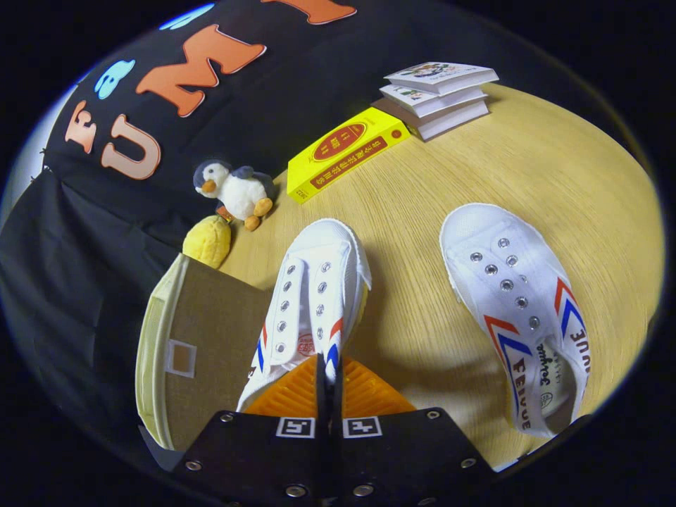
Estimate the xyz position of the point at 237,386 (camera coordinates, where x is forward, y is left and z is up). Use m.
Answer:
(0.189, 0.105, -0.161)

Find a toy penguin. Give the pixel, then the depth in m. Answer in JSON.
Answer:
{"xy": [236, 190], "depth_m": 0.477}

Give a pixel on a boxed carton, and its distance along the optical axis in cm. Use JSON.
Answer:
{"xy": [346, 152], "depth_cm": 37.7}

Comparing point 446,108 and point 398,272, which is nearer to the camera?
point 398,272

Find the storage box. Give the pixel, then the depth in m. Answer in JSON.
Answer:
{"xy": [201, 352], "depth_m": 0.180}

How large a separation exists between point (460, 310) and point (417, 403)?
104mm

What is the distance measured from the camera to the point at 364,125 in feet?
1.323

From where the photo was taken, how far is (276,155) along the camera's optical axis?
2.198ft

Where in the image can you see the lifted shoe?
(314, 296)

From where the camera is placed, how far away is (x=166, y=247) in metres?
0.895

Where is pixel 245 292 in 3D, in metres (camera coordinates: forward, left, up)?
(0.268, 0.115, -0.055)

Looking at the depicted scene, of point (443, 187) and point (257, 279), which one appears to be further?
point (257, 279)

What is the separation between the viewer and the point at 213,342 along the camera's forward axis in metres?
0.197

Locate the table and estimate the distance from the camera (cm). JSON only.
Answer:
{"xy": [504, 176], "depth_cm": 21.0}

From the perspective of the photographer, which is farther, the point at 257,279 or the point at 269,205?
the point at 269,205

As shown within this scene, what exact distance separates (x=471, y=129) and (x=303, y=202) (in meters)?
0.357

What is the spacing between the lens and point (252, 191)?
487 mm

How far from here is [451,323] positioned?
18.0 cm

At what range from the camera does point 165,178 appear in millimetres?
675

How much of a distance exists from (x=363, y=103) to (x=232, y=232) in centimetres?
59.1

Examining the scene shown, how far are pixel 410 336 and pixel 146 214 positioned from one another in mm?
1174

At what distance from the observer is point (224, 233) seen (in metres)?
0.554
